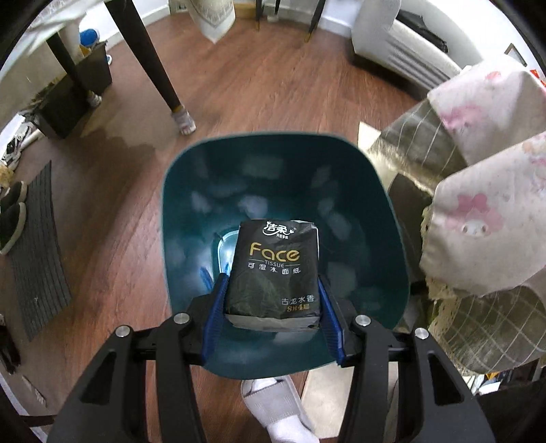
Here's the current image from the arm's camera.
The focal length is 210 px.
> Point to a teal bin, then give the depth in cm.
191,191, 23.2 centimeters
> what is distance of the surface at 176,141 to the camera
~51.0 centimeters
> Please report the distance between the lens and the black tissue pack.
~11.6 centimeters
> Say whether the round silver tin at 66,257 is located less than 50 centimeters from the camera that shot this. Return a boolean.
I don't see the round silver tin anywhere in the frame.
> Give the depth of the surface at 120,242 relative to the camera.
~40.9 centimeters
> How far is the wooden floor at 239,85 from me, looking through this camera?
~60.9 centimeters
